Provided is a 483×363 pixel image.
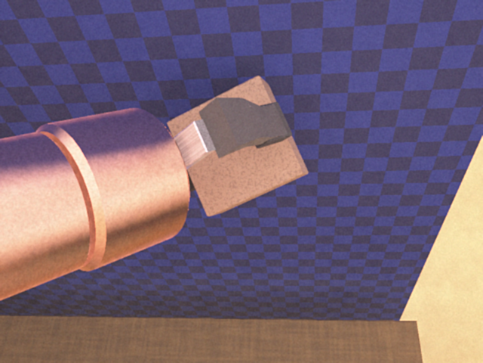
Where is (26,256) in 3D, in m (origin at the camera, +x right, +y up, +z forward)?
(-0.083, -0.029, 0.192)

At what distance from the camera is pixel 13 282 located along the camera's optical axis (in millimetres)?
195

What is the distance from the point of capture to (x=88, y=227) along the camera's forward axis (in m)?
0.209

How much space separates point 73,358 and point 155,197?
1.338 ft

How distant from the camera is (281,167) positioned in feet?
0.949

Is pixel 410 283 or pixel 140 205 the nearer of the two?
pixel 140 205

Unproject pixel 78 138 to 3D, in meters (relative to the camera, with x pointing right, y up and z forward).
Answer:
(-0.070, 0.019, 0.214)

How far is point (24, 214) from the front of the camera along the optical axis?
18.9 cm

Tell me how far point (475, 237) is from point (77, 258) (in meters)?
1.214

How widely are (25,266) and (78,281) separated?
1.530 feet

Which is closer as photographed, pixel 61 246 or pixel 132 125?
pixel 61 246

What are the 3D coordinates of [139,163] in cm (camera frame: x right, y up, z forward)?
(-4.5, 0.8, 22.3)

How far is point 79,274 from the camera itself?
24.16 inches

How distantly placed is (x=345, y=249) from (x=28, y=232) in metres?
0.386

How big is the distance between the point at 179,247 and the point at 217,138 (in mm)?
328

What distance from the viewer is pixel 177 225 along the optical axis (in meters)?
0.247

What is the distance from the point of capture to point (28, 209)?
0.625ft

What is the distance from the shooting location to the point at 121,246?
0.739 ft

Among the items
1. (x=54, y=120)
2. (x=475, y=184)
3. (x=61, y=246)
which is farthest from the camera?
(x=475, y=184)

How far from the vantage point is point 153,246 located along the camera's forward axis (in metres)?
0.542

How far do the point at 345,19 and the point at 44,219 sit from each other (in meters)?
0.198

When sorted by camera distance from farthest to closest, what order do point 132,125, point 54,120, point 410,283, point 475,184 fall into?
point 475,184 → point 410,283 → point 54,120 → point 132,125

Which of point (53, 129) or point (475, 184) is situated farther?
point (475, 184)
